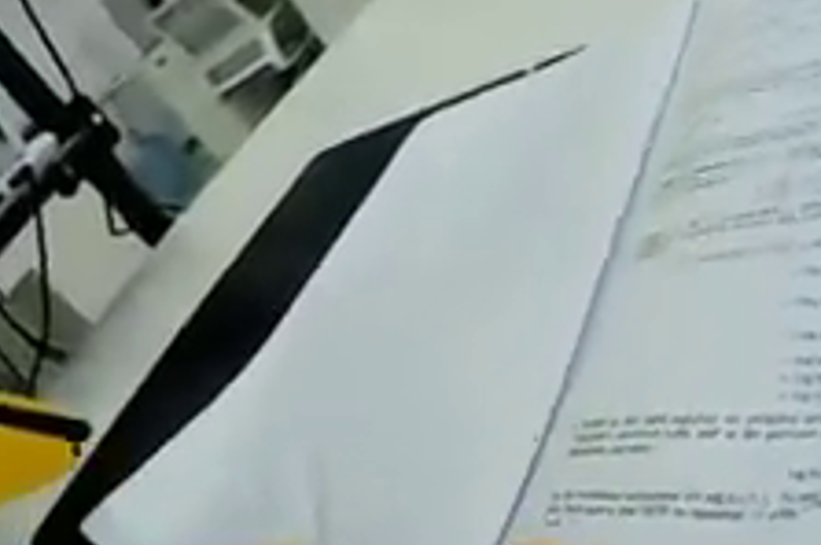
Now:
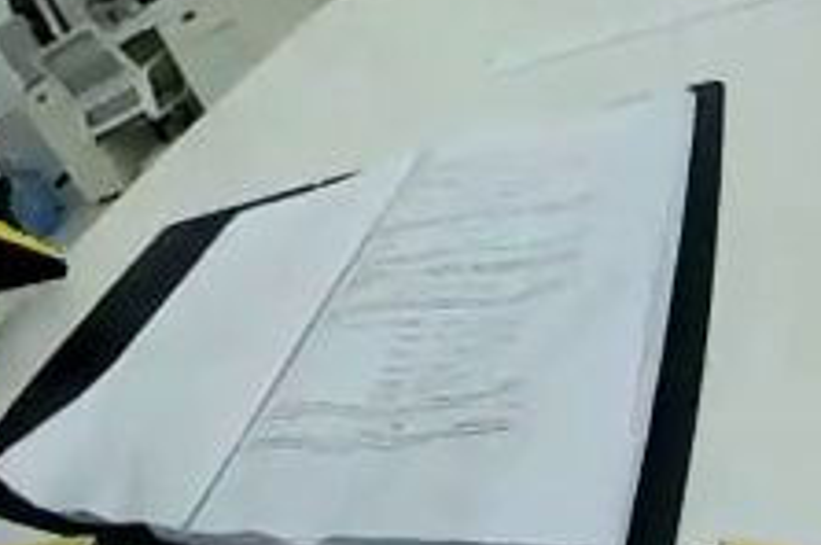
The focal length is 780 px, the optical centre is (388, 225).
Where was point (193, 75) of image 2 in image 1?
[316, 18]
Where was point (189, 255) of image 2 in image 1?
[363, 178]
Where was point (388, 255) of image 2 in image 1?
[716, 137]
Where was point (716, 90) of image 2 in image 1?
out of view
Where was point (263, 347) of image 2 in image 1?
[526, 308]
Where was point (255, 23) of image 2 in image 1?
out of view
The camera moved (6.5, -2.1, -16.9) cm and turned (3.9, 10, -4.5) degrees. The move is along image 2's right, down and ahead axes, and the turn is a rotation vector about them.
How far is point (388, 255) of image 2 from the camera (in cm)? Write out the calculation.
In image 1: (716, 137)
Lens distortion: too large to triangulate
Depth by eye ≈ 42.1 cm
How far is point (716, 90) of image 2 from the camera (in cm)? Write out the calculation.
In image 1: out of view, so can't triangulate
Depth by eye ≈ 41.4 cm
